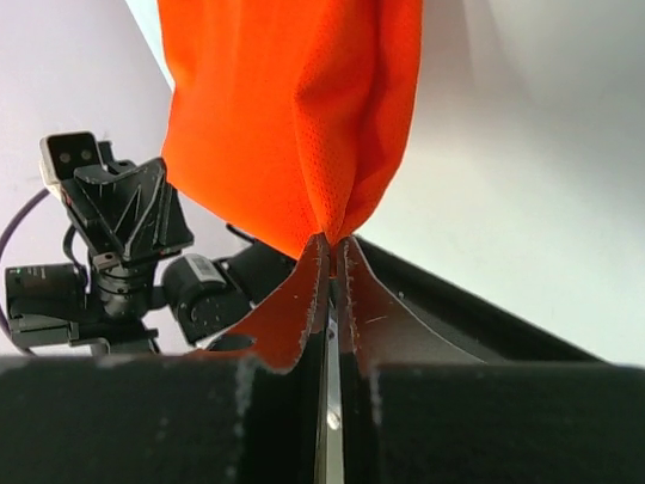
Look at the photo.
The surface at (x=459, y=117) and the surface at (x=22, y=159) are 26 in apart.
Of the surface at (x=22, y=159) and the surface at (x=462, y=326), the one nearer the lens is the surface at (x=462, y=326).
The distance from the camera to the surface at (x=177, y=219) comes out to 14 in.
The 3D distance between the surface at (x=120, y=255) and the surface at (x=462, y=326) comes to 10 in.
